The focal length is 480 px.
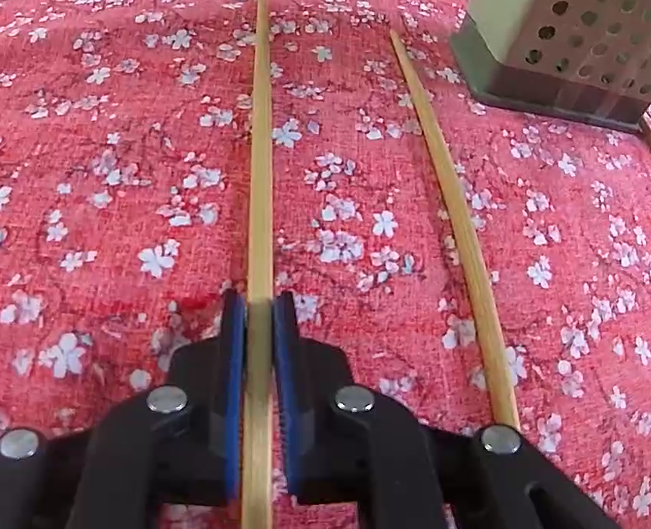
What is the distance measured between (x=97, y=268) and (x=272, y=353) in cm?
5.3

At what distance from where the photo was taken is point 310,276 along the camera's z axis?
0.132 meters

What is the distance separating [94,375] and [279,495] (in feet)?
0.171

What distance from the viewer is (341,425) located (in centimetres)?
7.6

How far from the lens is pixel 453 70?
0.683ft

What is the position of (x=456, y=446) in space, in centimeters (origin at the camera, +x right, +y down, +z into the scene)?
(2.3, 3.2, 7.6)

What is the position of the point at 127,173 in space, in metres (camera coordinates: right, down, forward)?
(-0.061, -0.027, 0.135)

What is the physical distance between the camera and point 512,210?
6.44 inches

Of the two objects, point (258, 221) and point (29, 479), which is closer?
point (29, 479)

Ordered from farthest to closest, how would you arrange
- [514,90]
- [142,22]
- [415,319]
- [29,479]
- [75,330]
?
[514,90]
[142,22]
[415,319]
[75,330]
[29,479]

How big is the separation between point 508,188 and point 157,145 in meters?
0.127

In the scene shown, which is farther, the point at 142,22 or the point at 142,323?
the point at 142,22

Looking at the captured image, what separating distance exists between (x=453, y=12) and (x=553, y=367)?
0.201m

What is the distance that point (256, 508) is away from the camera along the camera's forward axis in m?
0.097

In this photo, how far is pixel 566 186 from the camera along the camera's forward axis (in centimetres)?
17.9

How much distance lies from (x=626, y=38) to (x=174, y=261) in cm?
21.3

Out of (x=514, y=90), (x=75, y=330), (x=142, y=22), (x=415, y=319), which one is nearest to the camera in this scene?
(x=75, y=330)

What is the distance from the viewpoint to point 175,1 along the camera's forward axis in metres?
0.190

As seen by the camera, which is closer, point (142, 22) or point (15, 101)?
point (15, 101)

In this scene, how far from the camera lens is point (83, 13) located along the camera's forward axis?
17.3 centimetres

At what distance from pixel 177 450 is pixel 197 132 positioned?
0.364ft

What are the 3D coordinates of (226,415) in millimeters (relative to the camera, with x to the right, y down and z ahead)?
(-15, 25, 74)

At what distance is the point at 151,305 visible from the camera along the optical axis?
11.6cm
